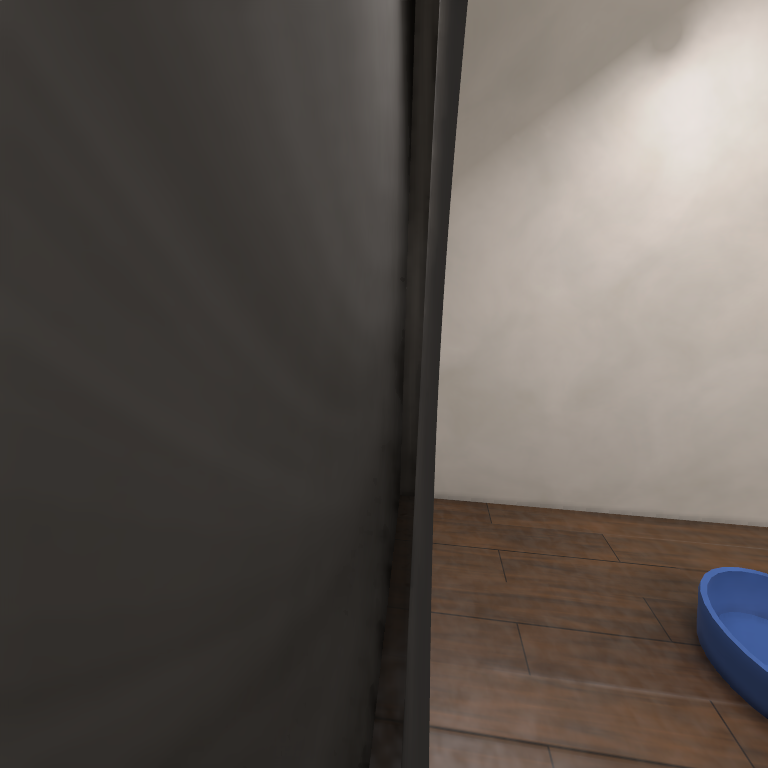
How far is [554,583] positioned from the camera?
1.150 meters

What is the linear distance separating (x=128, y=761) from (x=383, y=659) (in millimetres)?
1083

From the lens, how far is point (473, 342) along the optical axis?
4.227 ft

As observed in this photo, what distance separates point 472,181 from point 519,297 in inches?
16.86

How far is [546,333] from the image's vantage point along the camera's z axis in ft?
4.082

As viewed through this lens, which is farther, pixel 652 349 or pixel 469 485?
pixel 469 485

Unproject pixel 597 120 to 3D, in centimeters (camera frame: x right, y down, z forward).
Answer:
(65.7, -81.1, 101.2)

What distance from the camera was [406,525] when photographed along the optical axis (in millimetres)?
1398

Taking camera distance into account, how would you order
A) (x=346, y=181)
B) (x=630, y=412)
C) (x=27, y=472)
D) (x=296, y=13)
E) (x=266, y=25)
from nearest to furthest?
(x=27, y=472), (x=266, y=25), (x=296, y=13), (x=346, y=181), (x=630, y=412)

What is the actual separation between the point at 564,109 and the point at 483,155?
0.258 meters

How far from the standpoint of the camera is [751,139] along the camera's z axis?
984 mm

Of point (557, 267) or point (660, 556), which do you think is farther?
point (660, 556)

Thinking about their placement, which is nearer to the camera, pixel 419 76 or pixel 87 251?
pixel 87 251

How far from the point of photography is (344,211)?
0.890 ft

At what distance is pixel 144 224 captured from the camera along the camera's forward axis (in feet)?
0.264

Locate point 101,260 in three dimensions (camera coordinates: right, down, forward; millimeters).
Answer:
(-60, -26, 70)

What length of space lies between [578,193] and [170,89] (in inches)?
52.48

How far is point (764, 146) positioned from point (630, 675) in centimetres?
158.0

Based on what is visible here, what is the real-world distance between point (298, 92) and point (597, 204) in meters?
1.265

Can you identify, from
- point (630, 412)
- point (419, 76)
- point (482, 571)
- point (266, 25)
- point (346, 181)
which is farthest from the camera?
point (630, 412)

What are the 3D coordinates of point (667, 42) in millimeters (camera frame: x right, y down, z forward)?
(806, -971, 934)

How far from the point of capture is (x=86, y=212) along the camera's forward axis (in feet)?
0.219

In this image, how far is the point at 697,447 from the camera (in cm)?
132.5
